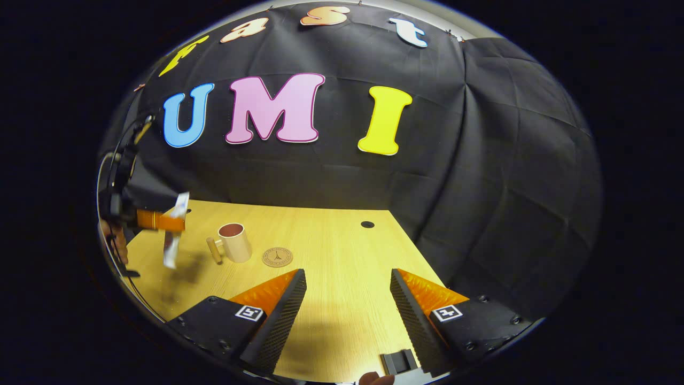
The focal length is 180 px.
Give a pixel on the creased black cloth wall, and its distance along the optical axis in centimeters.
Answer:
(481, 161), 51.3 centimeters

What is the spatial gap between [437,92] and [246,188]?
3.025 feet

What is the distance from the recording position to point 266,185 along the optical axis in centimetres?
63.8

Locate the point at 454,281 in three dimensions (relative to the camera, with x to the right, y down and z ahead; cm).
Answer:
(60.1, 51.7, 67.7)

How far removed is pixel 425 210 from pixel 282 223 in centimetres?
64.7

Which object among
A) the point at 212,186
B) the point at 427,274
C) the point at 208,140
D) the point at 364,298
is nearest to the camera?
the point at 364,298

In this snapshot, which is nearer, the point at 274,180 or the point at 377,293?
the point at 377,293

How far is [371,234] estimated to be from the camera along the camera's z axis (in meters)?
0.56

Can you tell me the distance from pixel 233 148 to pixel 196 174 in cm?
26.2

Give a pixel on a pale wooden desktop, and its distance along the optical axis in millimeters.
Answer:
[342,240], 521 millimeters

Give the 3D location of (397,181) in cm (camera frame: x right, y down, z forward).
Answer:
(22.2, -7.6, 68.0)

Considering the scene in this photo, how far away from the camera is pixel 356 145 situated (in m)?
0.60

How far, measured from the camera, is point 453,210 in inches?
25.38

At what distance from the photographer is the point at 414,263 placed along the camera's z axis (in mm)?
428

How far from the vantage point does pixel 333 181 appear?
0.66m

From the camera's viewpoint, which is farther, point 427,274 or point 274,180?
point 274,180

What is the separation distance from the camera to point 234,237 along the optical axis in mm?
354

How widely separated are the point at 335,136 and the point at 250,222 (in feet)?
1.55

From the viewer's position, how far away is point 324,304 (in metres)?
0.29
